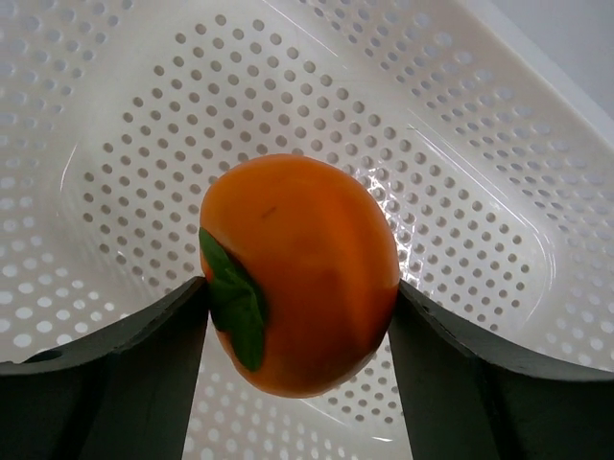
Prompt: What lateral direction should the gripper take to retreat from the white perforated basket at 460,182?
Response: left

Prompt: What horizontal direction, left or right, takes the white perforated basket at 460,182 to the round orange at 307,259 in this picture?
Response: left

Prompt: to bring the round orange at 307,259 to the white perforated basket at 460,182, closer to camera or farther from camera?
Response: farther

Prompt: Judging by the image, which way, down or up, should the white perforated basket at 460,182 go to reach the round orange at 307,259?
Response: down

